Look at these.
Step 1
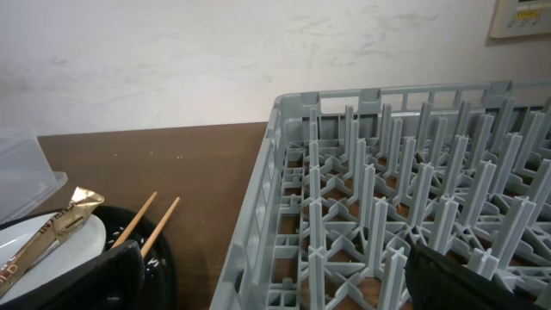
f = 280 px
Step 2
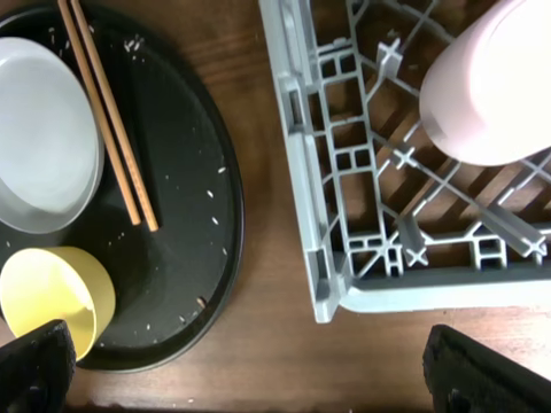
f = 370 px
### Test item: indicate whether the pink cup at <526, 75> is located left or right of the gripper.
Right

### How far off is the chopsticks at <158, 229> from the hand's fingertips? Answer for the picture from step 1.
284mm

